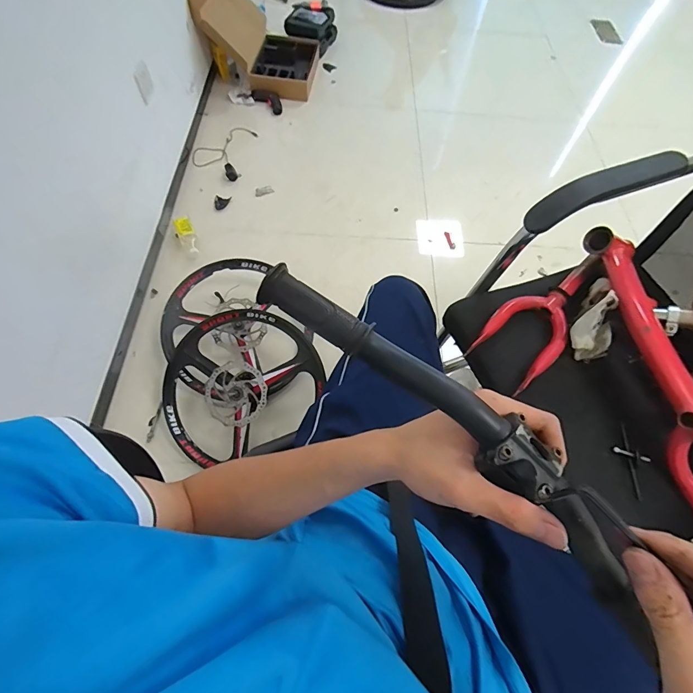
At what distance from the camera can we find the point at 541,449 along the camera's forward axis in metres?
0.236

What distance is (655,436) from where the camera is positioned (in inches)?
23.73

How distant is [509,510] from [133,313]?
1.212 metres

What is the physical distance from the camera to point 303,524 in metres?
0.424

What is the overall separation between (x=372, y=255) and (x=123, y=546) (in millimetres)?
1295

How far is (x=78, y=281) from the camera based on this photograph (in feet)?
2.517

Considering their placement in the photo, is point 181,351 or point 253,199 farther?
point 253,199

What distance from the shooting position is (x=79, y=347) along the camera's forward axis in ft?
2.749

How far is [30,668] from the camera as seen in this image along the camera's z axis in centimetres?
15.4

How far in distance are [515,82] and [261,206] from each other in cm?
172.3

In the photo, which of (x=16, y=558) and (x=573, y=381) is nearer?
(x=16, y=558)

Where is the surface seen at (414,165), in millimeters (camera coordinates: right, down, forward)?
(273, -733, 1562)

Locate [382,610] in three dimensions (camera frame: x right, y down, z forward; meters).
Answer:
(0.032, 0.235, 0.345)

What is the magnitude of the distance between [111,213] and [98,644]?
43.62 inches

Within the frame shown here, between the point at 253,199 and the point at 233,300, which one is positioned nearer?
the point at 233,300

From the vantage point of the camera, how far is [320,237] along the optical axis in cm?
141.0

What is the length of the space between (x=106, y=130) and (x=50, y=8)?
0.948 feet

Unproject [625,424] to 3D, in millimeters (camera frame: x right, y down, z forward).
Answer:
(448, 124, 616)

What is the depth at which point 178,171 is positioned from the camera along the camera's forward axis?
145.7 cm

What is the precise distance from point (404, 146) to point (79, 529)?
1751mm

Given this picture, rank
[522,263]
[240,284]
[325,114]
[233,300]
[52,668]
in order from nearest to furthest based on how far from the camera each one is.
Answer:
[52,668]
[233,300]
[240,284]
[522,263]
[325,114]

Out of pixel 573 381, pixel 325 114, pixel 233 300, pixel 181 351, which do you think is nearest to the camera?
pixel 573 381

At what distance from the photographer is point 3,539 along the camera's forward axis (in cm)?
17.7
